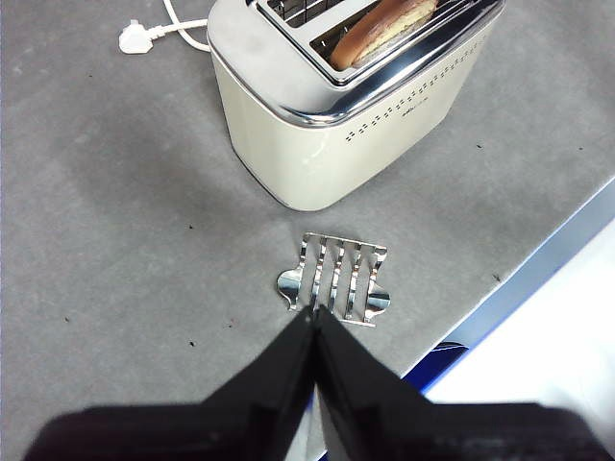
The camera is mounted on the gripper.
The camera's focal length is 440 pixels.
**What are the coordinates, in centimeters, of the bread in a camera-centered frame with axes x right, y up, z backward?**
(5.9, 16.3, -33.6)

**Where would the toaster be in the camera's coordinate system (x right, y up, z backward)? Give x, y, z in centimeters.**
(0.0, 7.5, -32.1)

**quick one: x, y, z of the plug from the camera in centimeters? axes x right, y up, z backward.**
(-21.8, 23.5, -53.4)

